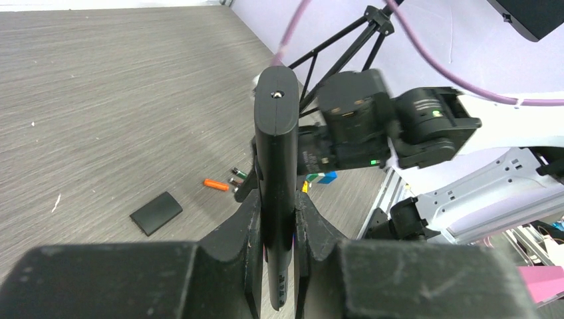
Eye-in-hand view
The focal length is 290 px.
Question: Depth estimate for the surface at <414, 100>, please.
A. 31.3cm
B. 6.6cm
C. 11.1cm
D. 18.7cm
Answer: A. 31.3cm

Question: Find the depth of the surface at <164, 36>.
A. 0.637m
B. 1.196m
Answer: A. 0.637m

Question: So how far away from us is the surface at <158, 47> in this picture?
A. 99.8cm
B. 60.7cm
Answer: B. 60.7cm

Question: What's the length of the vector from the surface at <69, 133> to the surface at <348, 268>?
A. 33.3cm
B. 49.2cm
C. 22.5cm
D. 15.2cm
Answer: B. 49.2cm

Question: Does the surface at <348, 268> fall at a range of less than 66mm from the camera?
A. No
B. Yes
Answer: B. Yes

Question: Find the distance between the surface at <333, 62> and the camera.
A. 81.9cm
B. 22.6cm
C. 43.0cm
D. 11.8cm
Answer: A. 81.9cm

